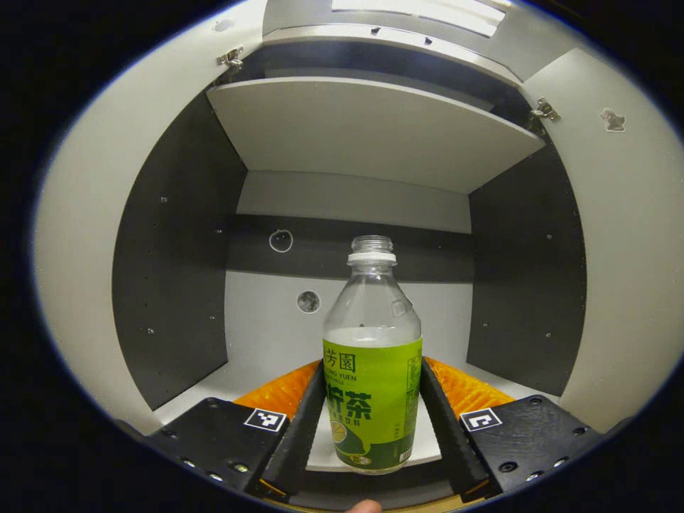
depth offset the point at column 236, row 179 relative to the point at column 234, row 117 ... 0.113m
Euclidean distance the point at column 190, row 246 to the point at column 351, row 222 ... 0.259m
camera-nearest of the point at column 351, row 222 and the point at column 238, row 123 ... The point at column 238, row 123
depth at the point at column 499, row 362 ... 0.275m
closer: the point at column 398, row 271 or the point at column 190, row 246 ... The point at column 190, row 246
